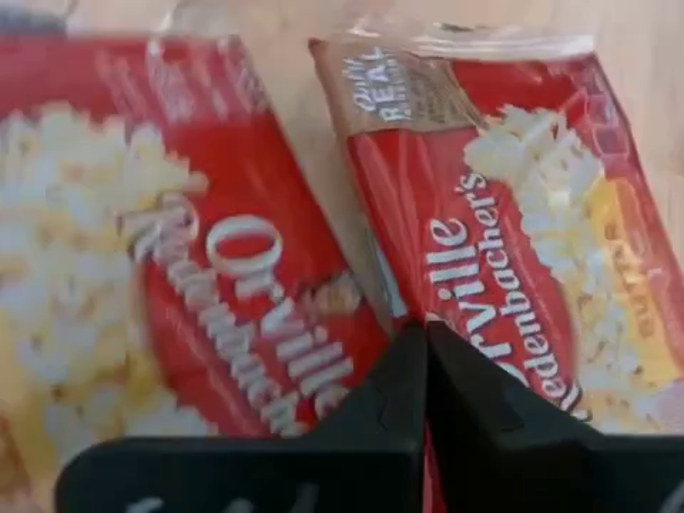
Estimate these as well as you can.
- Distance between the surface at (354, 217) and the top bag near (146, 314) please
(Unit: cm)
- 6.0cm
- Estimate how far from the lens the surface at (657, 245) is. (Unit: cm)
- 13.4cm
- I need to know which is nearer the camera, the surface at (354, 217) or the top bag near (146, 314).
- the top bag near (146, 314)
